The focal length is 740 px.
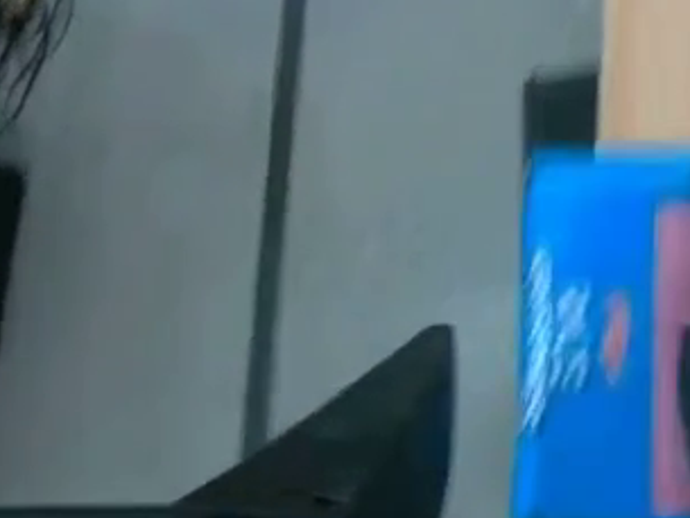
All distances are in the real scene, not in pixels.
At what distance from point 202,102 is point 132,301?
0.539 meters

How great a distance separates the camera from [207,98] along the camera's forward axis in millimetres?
1969

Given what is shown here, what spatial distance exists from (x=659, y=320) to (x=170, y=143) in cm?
199.4

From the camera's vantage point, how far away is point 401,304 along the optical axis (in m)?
1.499

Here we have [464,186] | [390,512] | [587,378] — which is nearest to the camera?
[390,512]

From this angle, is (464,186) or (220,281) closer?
(464,186)

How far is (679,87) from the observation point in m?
0.246

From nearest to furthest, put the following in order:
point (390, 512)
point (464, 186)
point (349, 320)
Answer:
point (390, 512), point (464, 186), point (349, 320)

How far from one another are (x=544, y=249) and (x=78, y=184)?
2.261 meters

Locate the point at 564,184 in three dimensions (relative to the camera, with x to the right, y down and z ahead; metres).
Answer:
(0.042, -0.014, 0.136)

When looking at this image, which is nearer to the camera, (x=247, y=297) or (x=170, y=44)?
(x=247, y=297)

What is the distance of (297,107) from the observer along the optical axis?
1761mm

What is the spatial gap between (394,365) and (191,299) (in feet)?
6.021

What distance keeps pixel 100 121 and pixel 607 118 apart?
2.146 metres

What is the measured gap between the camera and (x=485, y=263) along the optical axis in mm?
1387

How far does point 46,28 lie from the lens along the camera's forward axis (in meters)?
2.488

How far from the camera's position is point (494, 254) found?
1.376 metres

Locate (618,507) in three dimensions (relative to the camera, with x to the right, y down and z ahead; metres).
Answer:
(0.048, 0.044, 0.124)

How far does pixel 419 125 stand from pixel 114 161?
99.8cm

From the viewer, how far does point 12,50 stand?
2.586m

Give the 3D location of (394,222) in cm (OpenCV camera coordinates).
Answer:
(10.7, -7.5, 153.8)

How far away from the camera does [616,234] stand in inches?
5.15

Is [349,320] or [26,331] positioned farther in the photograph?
[26,331]
